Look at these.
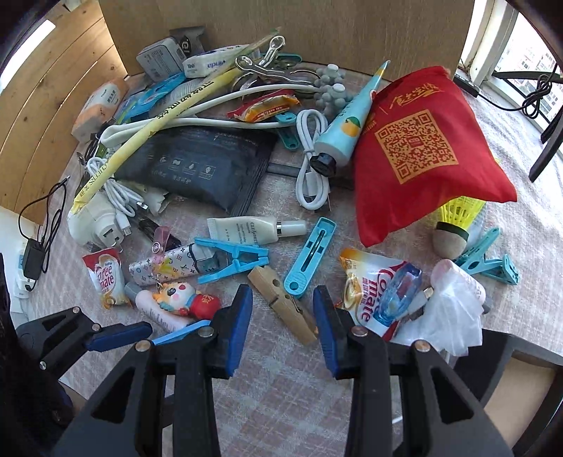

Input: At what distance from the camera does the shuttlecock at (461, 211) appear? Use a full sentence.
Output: The distance from the camera to the shuttlecock at (461, 211) is 4.3 in.
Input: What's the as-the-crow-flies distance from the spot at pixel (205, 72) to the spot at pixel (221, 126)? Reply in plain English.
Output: Straight-line distance, the spot at pixel (205, 72) to the spot at pixel (221, 126): 3.2 in.
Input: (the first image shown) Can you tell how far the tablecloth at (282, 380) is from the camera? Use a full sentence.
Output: From where the picture was taken, the tablecloth at (282, 380) is about 5.0 in away.
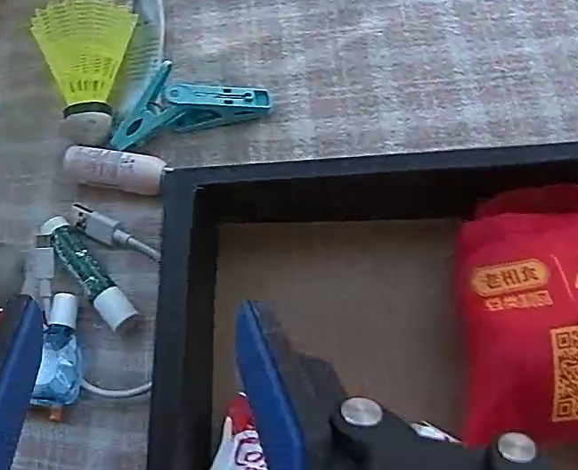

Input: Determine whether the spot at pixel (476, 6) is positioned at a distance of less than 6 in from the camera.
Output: no
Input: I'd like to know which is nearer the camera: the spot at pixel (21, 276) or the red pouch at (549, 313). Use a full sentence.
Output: Comparing the spot at pixel (21, 276) with the red pouch at (549, 313), the nearer to the camera is the red pouch at (549, 313).
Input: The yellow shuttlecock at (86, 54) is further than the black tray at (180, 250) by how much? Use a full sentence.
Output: The difference in camera distance, the yellow shuttlecock at (86, 54) minus the black tray at (180, 250), is 2.0 in.
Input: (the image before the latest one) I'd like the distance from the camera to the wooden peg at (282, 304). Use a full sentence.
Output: The estimated depth of the wooden peg at (282, 304) from the camera is 5.0 in.
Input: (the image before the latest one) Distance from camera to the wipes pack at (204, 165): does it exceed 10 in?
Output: no
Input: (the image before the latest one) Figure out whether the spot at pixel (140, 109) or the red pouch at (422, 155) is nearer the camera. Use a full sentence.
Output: In the comparison between the red pouch at (422, 155) and the spot at pixel (140, 109), the closer to the camera is the red pouch at (422, 155).
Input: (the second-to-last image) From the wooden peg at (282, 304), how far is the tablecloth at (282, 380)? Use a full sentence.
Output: The distance from the wooden peg at (282, 304) to the tablecloth at (282, 380) is 2.4 in.
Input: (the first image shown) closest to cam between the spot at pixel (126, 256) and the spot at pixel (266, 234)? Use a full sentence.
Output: Looking at the spot at pixel (126, 256) and the spot at pixel (266, 234), what sits nearer the lens is the spot at pixel (266, 234).
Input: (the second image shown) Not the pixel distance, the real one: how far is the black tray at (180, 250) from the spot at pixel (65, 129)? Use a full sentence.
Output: The distance of the black tray at (180, 250) from the spot at pixel (65, 129) is about 5.2 in.
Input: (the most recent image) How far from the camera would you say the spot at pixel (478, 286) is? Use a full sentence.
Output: The spot at pixel (478, 286) has a depth from the camera of 8.6 in.
